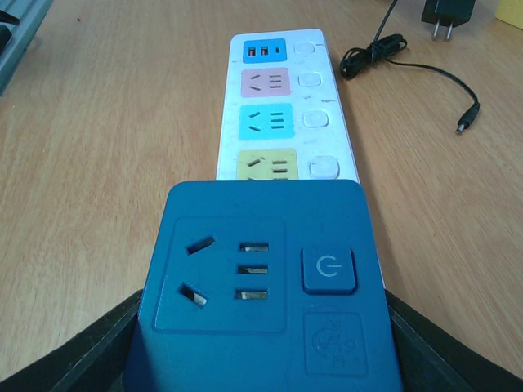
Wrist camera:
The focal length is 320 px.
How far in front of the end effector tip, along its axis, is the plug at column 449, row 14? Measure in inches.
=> 10.0 in or so.
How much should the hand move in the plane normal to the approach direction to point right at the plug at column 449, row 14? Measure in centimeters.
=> It's 16.6 cm right and 9.3 cm up.
